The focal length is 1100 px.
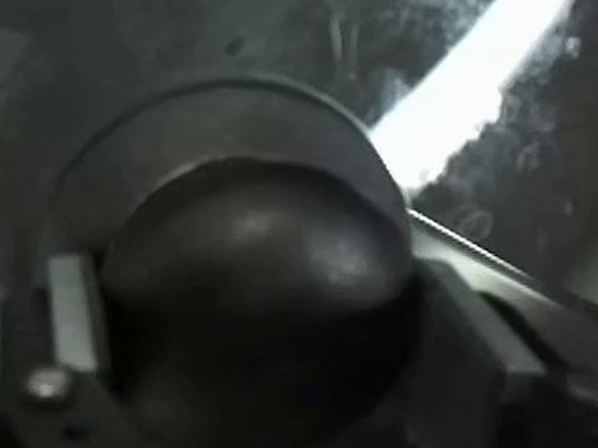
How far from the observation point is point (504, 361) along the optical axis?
0.472 ft

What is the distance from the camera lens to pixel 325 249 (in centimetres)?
15.2

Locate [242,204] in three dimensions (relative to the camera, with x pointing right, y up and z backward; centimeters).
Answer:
(-0.8, 0.3, -15.0)

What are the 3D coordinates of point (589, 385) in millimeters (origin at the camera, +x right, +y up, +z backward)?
(32, -19, -139)

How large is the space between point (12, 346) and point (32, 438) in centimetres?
2.2

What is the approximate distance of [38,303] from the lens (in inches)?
5.89

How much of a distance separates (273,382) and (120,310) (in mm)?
23

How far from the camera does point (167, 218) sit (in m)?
0.15

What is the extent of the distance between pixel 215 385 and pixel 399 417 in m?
0.03

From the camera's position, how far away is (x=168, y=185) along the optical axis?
0.15 meters

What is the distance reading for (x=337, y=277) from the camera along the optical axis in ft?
0.50

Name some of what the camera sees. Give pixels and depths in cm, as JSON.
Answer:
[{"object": "round dark knob", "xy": [258, 241], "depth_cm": 14.9}]

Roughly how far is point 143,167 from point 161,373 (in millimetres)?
30

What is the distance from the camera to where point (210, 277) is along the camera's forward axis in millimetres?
148

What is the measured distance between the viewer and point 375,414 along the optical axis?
17.6cm
